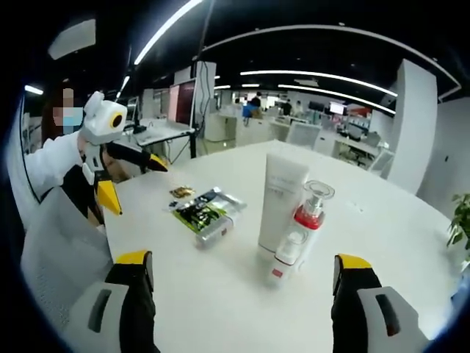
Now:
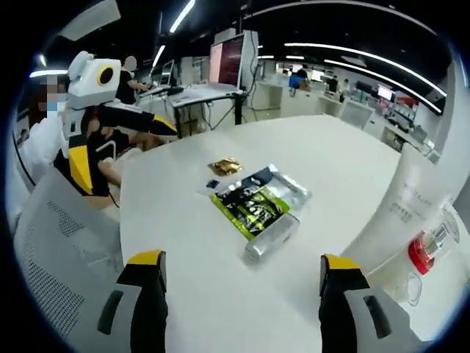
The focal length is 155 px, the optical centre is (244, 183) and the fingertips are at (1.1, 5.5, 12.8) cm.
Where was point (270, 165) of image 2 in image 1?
[215, 188]
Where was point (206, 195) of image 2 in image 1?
[169, 211]
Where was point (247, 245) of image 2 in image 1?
[196, 235]
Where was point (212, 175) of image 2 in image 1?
[172, 198]
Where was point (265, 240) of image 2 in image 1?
[208, 232]
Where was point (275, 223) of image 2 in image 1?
[214, 221]
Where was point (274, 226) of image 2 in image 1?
[213, 223]
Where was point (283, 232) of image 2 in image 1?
[219, 225]
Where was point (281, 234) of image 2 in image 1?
[218, 227]
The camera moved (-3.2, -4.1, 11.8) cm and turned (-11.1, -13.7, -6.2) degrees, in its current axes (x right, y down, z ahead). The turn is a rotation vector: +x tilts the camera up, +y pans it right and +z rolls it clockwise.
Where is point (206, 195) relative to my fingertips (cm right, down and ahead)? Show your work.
Match in image 1: (169, 211)
Lens distortion: too large to triangulate
Depth by eye ≈ 28.4 cm
Right of the camera = (x − centre x) × depth / focal length = (206 − 244) × 28.4 / 155 = -7.0 cm
Down from the camera = (y − centre y) × depth / focal length = (195 − 183) × 28.4 / 155 = 2.2 cm
From the fingertips = (right, down, depth) − fingertips = (-7.0, 2.2, 28.4) − (1.1, 5.5, 12.8) = (-8.1, -3.3, 15.6) cm
Would closing now pinch that exact spot? no
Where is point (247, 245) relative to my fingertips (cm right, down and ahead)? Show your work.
Match in image 1: (196, 235)
Lens distortion: small
Corrected for the turn = (196, 235) rotated by (11.1, 13.7, 6.2) degrees = (232, 199)
Parallax in y = 199 − 245 = -46 px
Pixels from centre = 199 − 183 = 16 px
Depth = (focal length × move down − pixels from centre × move ahead) / parallax = (155 × (-4.1) − 16 × 11.8) / (-46) = (-635.5 − 188.8) / (-46) = -824.3 / (-46) = 17.9 cm
Right of the camera ≈ 0.4 cm
Down from the camera ≈ 7.6 cm
From the fingertips = (right, down, depth) − fingertips = (0.4, 7.6, 17.9) − (1.1, 5.5, 12.8) = (-0.7, 2.1, 5.1) cm
Would closing now pinch that exact spot? no
